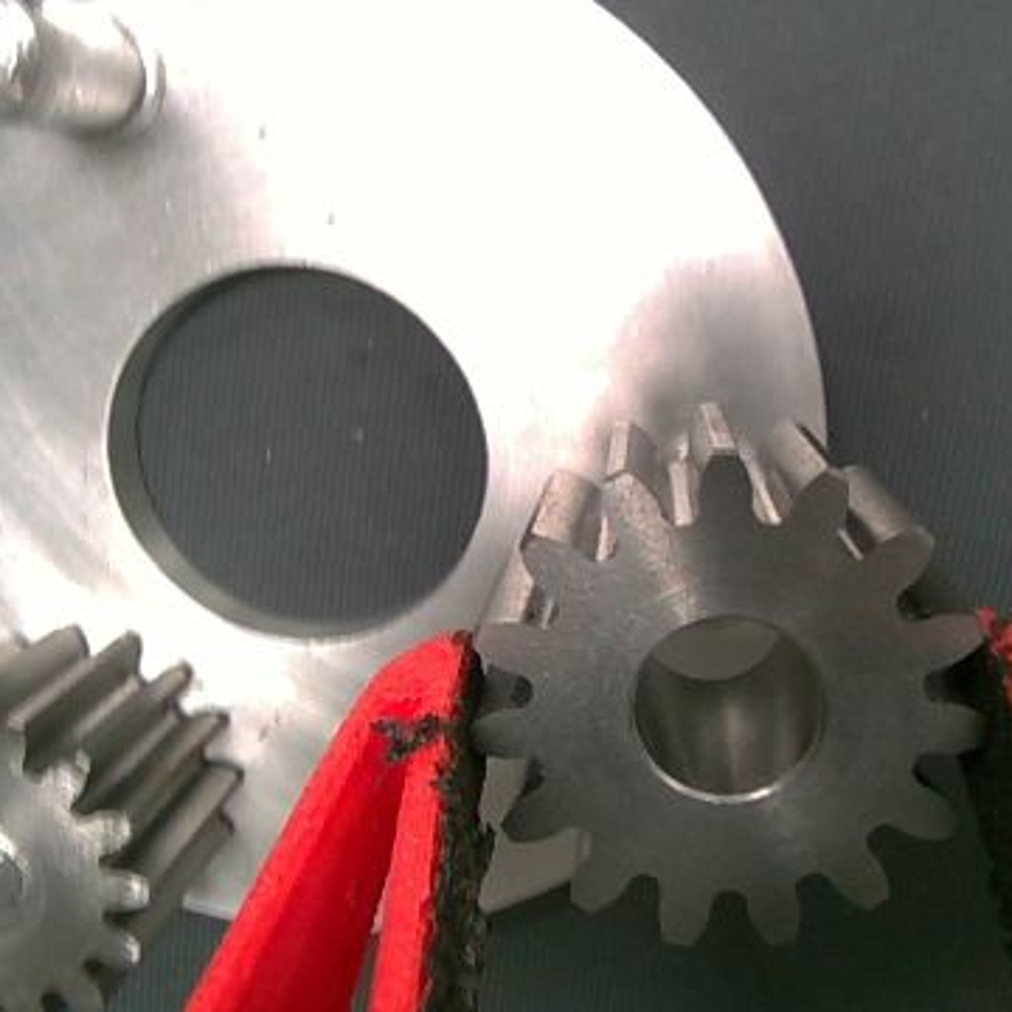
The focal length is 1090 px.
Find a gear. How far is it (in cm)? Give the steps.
Location: (656, 718)
Endpoints: (499, 595), (920, 755)
Apparent size = sqrt((920 - 499)^2 + (755 - 595)^2) = 450 px
True size ≈ 3.6 cm
Depth = focal length * true size / apparent size = 1090 * 3.6 / 450 = 8.7 cm
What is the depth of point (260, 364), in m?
0.145
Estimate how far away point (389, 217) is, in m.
0.134
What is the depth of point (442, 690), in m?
0.082
